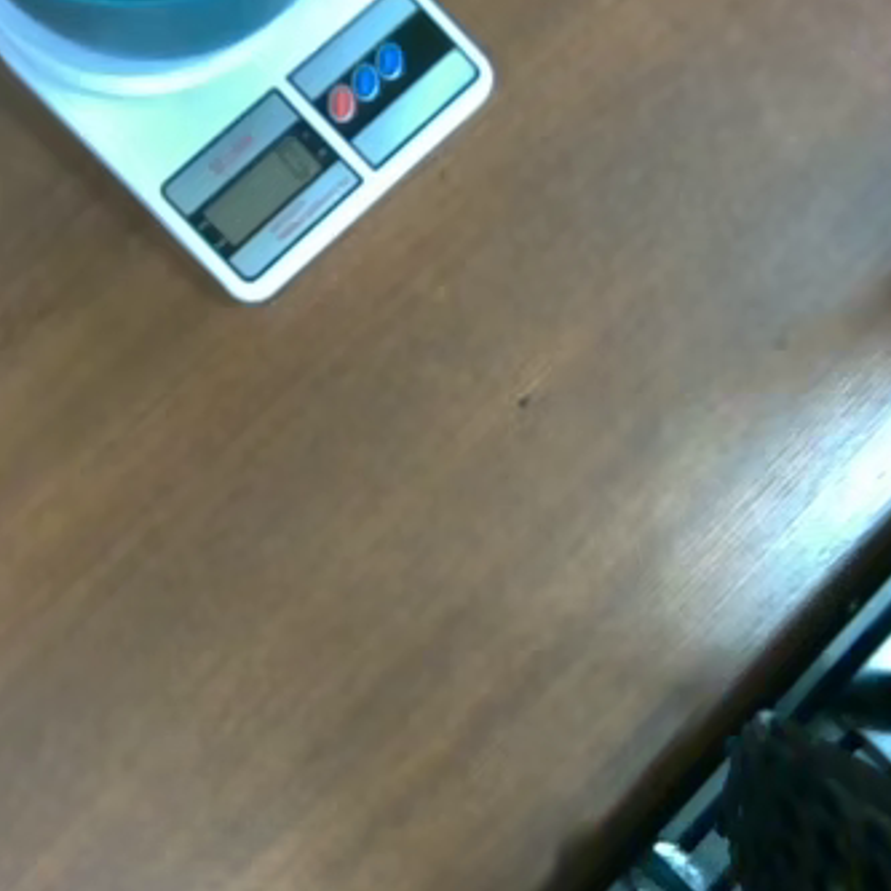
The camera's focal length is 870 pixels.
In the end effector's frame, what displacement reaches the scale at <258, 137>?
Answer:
34 mm to the left, then 28 mm up, then 315 mm forward
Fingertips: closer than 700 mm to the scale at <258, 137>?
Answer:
Yes
